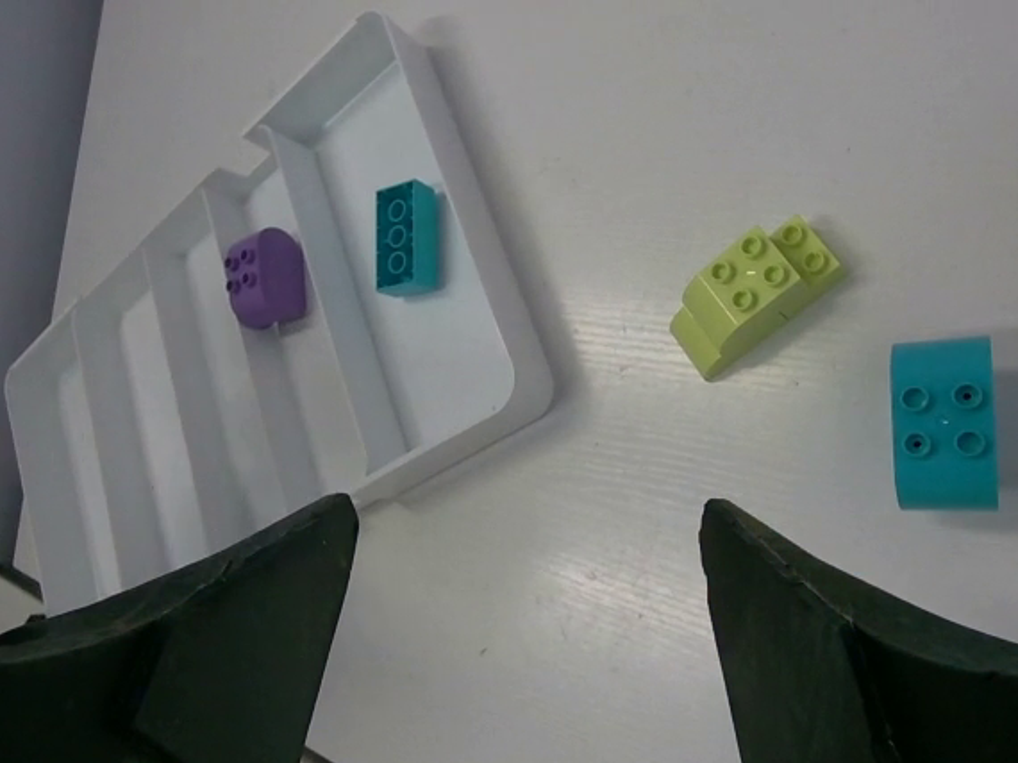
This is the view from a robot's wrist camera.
the teal lego located at (942, 385) length:
59 mm
the teal lego located at (942, 385) z-depth:
242 mm
distance between the purple lego located at (263, 263) and the teal lego located at (942, 385):
398 mm
